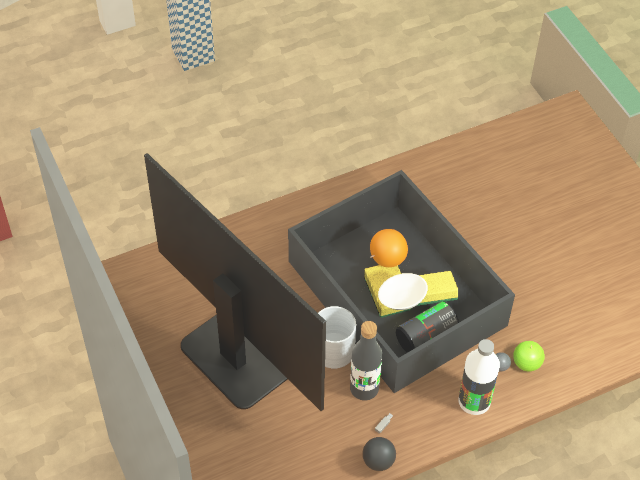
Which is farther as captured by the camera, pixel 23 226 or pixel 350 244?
pixel 23 226

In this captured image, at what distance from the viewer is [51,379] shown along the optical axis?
141.52 inches

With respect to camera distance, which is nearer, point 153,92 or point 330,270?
point 330,270

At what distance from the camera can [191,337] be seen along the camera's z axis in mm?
2729

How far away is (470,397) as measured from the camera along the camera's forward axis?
2.589 m

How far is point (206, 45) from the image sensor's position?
4249 millimetres

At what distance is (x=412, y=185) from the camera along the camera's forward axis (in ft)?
9.315

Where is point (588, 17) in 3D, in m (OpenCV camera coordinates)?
(0.929, -0.770, 4.471)

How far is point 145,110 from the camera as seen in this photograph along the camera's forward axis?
4.194m

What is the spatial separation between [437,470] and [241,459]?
1.003 m

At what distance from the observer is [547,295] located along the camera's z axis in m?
2.814

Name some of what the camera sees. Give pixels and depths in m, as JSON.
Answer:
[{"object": "bottle", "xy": [366, 364], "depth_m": 2.542}, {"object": "monitor", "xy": [237, 303], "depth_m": 2.497}]

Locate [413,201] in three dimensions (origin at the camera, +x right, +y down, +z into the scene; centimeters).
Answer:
(20.7, -8.5, 286.6)

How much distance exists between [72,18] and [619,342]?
245.9cm

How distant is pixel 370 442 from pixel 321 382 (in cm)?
19.7

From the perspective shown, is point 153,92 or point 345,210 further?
point 153,92

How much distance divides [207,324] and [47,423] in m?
0.968

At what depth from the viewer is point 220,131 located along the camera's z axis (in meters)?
4.143
